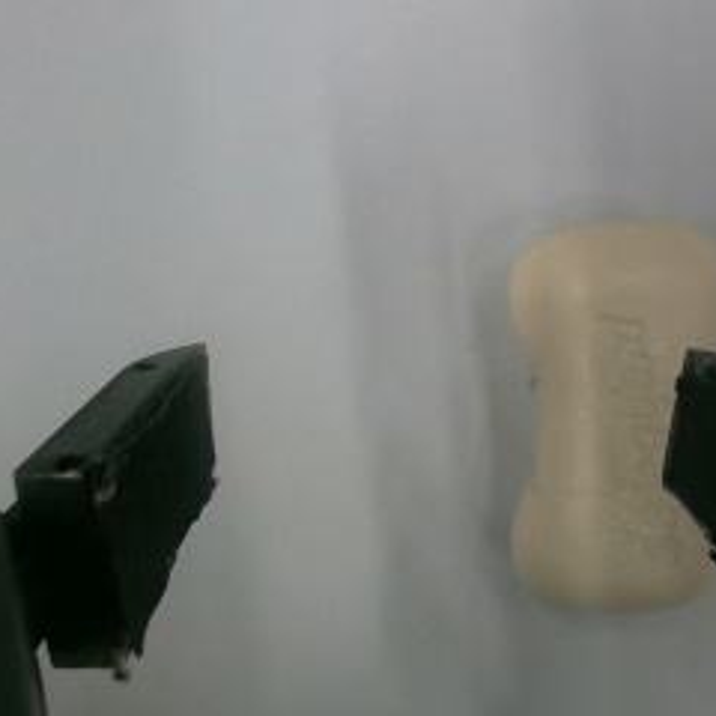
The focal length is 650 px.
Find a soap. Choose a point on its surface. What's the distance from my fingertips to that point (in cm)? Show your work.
Where the fingertips would meet: at (426, 395), depth: about 11.2 cm
Soap: at (616, 341), depth: about 13.6 cm
Forward = object depth - fingertip depth = 13.6 - 11.2 = 2.4 cm
Right of the fingertips: about 4.2 cm
Down from the fingertips: about -1.0 cm
Straight-line distance = sqrt(forward^2 + right^2 + down^2) = sqrt(2.4^2 + 4.2^2 + (-1.0)^2) = 4.9 cm
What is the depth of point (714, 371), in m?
0.089
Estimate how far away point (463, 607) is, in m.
0.181
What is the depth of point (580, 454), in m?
0.140
